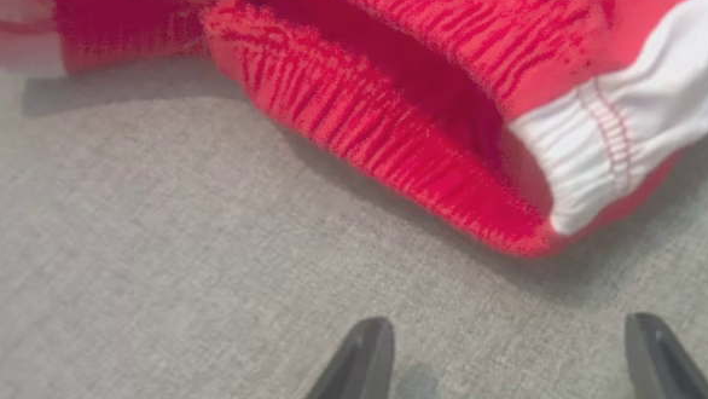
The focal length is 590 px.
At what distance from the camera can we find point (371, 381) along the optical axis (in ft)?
0.295

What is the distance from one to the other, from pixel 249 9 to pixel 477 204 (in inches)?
2.47

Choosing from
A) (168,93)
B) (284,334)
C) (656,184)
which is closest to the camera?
(656,184)

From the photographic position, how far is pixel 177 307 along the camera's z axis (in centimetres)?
13.9

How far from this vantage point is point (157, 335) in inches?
5.37

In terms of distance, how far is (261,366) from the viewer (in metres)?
0.123

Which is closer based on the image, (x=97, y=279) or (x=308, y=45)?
(x=308, y=45)

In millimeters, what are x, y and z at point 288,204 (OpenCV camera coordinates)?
(-14, 2, 145)

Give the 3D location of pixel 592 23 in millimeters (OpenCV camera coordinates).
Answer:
(38, -29, 94)

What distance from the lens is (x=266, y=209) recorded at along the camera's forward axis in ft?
0.480

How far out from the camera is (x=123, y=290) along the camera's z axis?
0.147 m

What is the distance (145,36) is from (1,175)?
0.054m

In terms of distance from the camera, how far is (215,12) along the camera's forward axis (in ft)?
0.459

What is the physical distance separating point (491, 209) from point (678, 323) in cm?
4.2

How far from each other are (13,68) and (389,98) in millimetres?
124

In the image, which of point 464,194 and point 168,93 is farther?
point 168,93

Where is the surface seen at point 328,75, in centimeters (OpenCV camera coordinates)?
(-0.4, -2.4, 12.8)

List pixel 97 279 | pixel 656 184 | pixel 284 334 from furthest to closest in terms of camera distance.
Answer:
1. pixel 97 279
2. pixel 284 334
3. pixel 656 184

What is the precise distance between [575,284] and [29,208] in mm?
140

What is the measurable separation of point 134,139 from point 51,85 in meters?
0.051

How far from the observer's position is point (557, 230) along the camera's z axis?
9.1 centimetres

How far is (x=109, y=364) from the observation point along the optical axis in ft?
0.446
